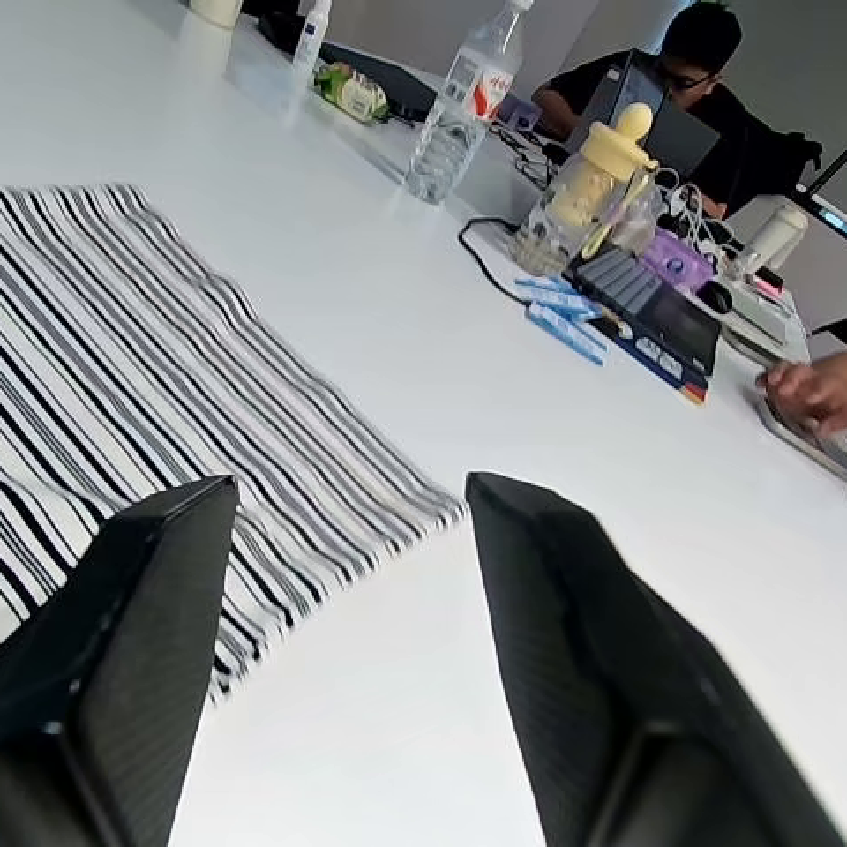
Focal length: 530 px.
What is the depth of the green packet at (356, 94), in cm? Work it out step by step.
Actual size ~ 11.5 cm
Endpoints: (317, 69), (387, 114)
Size in the image = sqrt((387 - 317)**2 + (114 - 69)**2) = 83 px
Depth = focal length * actual size / size in the image = 530 * 11.5 / 83 = 73.4 cm
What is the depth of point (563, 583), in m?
0.063
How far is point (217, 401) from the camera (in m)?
0.292
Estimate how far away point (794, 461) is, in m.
0.618
